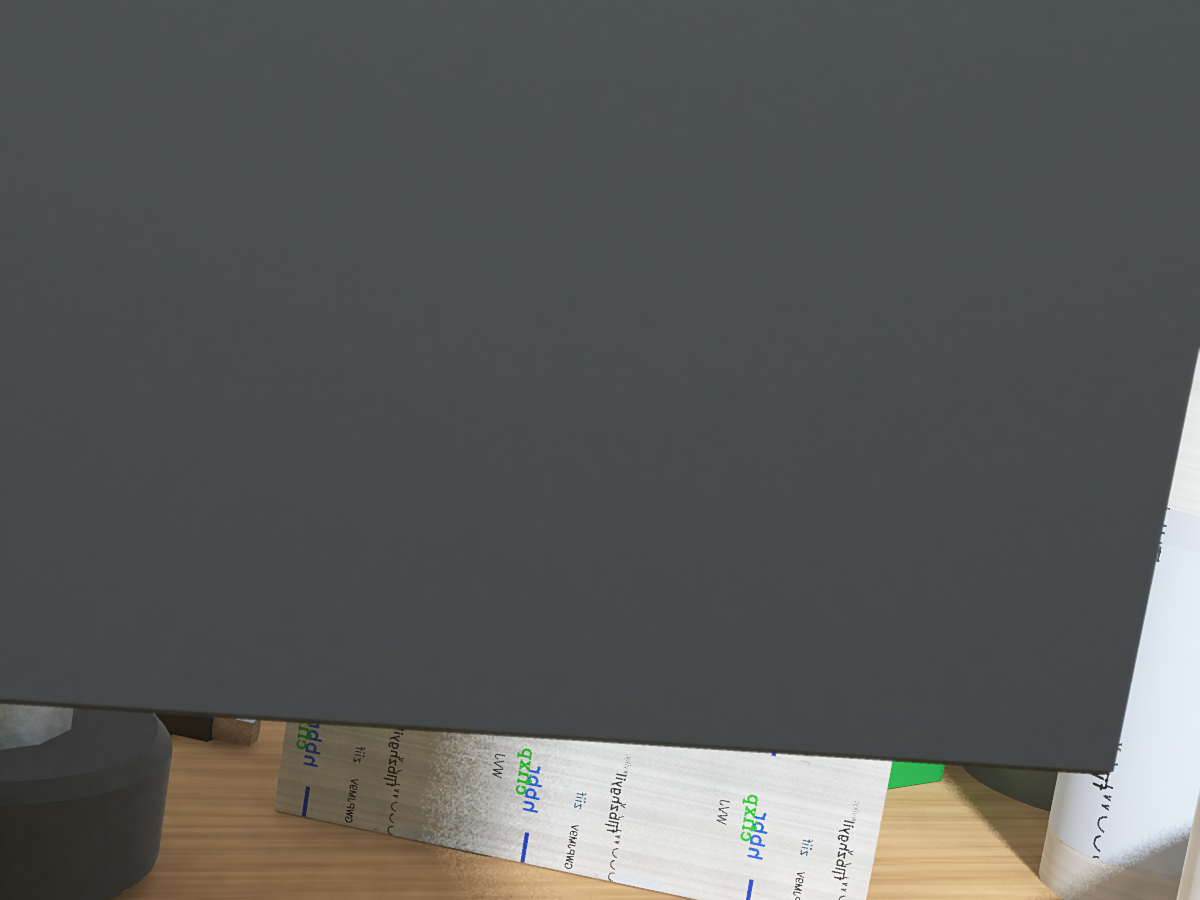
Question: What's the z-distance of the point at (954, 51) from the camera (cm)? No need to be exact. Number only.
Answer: 36

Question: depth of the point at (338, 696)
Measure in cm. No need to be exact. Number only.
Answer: 36

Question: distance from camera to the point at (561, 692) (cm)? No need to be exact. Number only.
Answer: 37

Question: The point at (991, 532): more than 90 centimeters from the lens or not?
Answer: no

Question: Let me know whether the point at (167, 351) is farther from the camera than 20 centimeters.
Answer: yes

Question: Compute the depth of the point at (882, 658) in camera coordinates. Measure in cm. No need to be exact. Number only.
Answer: 38

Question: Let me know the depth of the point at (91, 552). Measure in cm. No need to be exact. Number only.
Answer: 34

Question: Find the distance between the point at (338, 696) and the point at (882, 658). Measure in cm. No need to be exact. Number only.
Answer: 8

